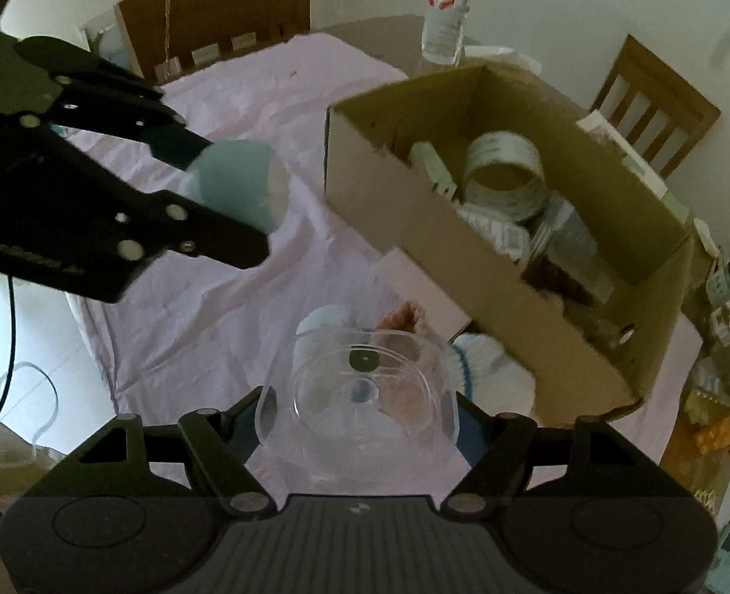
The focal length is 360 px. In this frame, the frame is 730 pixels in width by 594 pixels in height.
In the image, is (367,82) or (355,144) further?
(367,82)

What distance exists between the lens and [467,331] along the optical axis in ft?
0.854

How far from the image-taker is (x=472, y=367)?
0.223 m

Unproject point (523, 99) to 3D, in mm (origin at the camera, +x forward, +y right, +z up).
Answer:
(319, 165, 207)

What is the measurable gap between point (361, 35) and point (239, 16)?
9.84 inches

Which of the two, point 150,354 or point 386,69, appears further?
point 386,69

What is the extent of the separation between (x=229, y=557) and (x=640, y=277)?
42.4 cm

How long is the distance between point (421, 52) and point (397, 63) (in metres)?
0.079

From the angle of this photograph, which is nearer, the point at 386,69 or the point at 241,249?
the point at 241,249

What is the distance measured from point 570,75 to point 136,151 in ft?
4.417

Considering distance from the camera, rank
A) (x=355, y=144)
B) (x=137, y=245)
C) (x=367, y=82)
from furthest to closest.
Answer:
(x=367, y=82) → (x=355, y=144) → (x=137, y=245)

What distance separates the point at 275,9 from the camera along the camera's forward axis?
0.560 meters

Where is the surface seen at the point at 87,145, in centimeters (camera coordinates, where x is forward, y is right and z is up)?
(34.6, -35.8, 20.2)

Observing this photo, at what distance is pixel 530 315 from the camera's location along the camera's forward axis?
0.200 metres

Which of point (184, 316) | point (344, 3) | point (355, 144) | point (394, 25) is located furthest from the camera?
point (344, 3)

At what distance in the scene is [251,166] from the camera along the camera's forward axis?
12.4 centimetres

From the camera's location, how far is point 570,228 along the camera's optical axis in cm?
31.3

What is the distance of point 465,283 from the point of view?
234 millimetres

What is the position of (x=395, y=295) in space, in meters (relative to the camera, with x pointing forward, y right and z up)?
(0.261, 0.022, 0.001)

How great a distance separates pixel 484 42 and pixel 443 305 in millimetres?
1441

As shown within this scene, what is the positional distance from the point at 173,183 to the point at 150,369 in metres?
0.194

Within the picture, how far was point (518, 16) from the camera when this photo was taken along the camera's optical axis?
97.6 cm

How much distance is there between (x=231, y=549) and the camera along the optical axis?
0.041 meters
